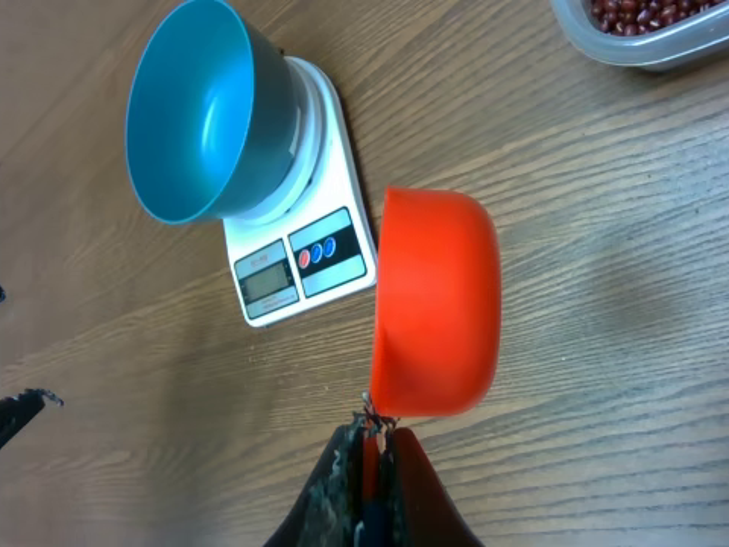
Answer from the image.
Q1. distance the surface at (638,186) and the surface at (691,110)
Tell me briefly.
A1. It comes to 47 millimetres.

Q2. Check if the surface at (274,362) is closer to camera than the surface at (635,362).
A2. no

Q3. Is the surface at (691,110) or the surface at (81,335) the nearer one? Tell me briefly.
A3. Should be the surface at (691,110).

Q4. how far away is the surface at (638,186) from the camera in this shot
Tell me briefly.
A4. Roughly 271 millimetres.

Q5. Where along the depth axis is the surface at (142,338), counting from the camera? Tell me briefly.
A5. Looks like 591 millimetres.

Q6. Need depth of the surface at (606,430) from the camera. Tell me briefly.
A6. Approximately 277 millimetres.

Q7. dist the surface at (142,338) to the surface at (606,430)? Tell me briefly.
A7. approx 509 millimetres

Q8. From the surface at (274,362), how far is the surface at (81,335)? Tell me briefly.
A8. About 389 millimetres.

